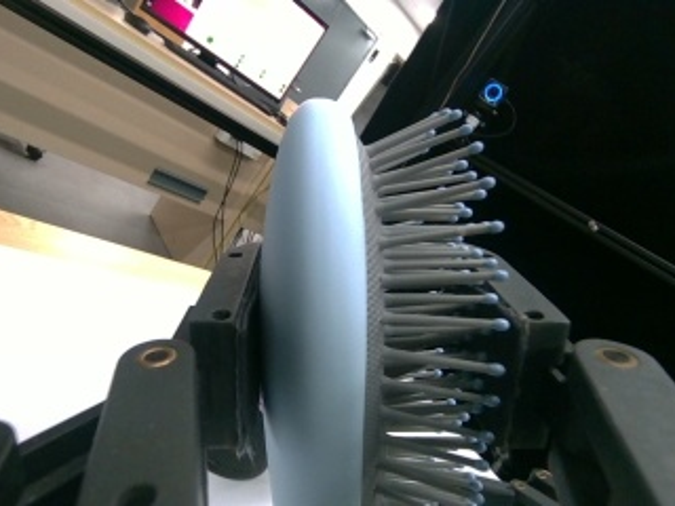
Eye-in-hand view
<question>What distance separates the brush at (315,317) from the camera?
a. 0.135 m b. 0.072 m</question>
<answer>b.</answer>
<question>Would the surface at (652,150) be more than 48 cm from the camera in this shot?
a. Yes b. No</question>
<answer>a.</answer>
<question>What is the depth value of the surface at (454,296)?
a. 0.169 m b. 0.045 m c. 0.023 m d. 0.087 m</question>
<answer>d.</answer>
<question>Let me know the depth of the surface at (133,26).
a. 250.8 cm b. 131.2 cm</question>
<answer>b.</answer>
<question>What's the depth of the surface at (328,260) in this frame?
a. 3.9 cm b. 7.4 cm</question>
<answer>b.</answer>
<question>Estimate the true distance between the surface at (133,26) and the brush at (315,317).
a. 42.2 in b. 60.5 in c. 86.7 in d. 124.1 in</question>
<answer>b.</answer>
